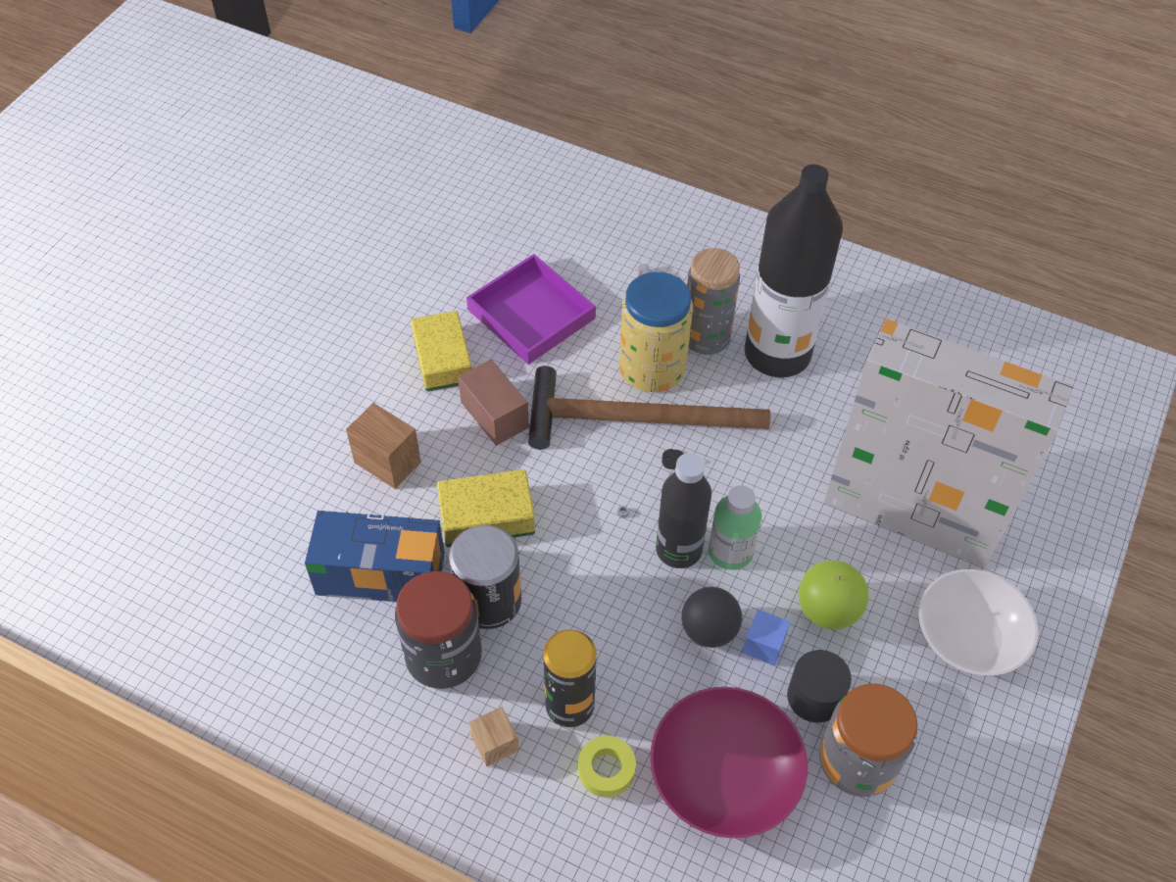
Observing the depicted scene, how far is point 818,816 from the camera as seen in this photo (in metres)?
1.337

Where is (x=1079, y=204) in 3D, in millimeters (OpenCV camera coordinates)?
(1121, -540, 2965)

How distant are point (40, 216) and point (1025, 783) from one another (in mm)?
1462

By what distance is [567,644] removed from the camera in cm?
129.7

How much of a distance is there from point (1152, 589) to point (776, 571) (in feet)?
4.026

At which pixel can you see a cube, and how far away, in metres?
(494,736), 1.342 metres

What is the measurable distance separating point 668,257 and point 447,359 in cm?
35.7

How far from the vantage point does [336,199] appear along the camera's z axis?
6.014ft

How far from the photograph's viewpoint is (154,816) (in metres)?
1.617

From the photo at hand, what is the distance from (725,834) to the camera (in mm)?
1290

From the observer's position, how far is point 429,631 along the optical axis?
4.322 feet

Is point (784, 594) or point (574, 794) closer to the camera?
point (574, 794)

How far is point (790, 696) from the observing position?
139.5 cm

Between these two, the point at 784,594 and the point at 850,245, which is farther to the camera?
the point at 850,245

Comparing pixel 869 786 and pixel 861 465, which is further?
pixel 861 465

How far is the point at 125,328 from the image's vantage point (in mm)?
1695

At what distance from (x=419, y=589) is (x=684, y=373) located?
1.610 ft

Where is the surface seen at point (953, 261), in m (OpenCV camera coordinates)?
(0.803, -0.396, 2.861)
